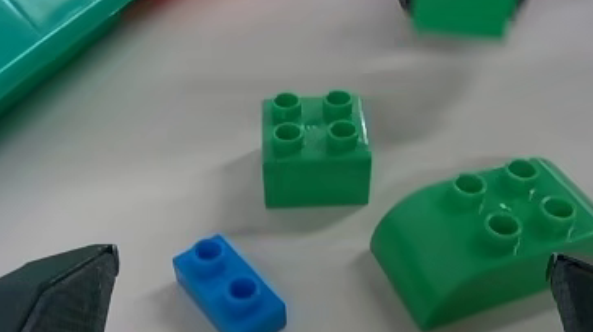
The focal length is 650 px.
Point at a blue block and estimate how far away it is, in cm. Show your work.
Pixel: (230, 293)
Opposite edges: (203, 313), (254, 272)
Size in pixels = √((254 - 203)² + (313 - 272)²) = 65 px
Actual size ≈ 1.7 cm
Distance = focal length · actual size / size in pixels = 650 · 1.7 / 65 = 17.0 cm
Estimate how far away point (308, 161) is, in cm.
18.5
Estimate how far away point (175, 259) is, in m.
0.171
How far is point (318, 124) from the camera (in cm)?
19.6
